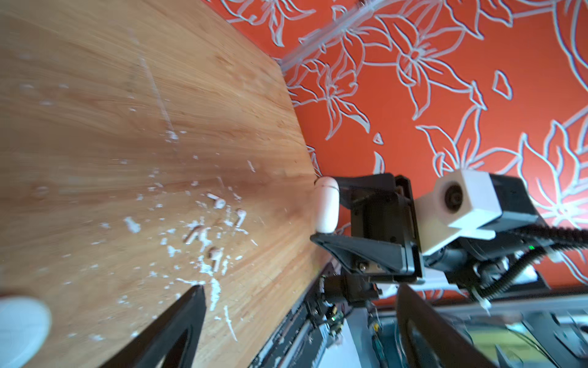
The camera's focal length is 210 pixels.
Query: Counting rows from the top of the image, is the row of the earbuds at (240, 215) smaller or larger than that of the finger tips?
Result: Smaller.
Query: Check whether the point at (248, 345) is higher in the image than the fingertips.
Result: No.
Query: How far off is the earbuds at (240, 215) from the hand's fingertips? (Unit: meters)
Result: 0.311m.
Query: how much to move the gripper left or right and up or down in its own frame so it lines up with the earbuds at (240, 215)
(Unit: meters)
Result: Left 0.105m, down 0.146m.
